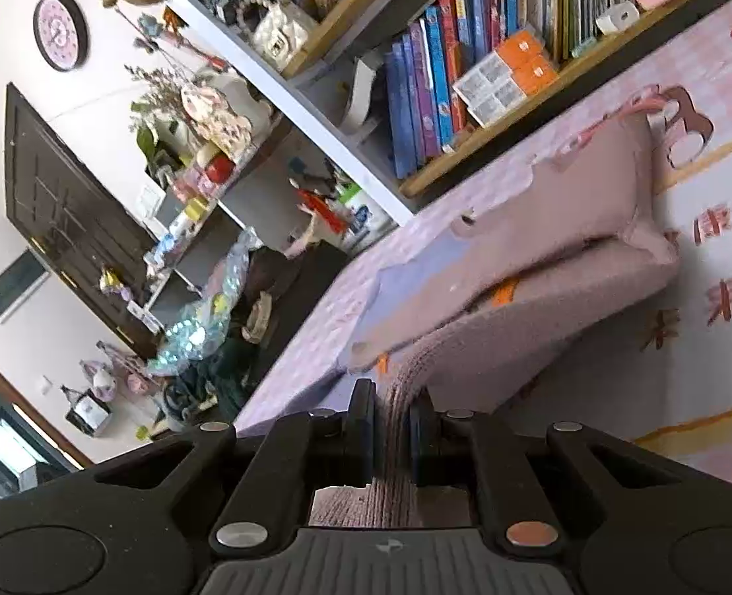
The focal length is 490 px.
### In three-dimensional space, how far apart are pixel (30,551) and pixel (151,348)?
about 112.2 in

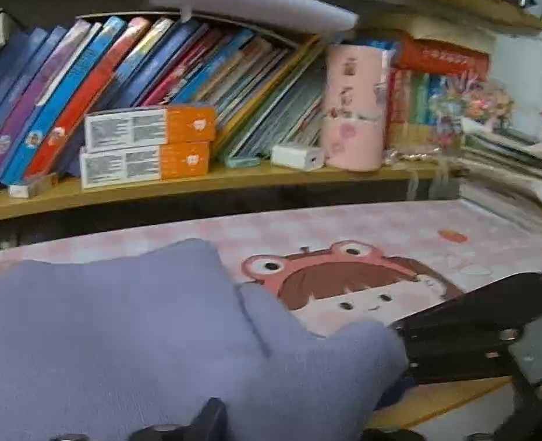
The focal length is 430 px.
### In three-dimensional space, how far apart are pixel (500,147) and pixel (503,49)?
about 11.2 in

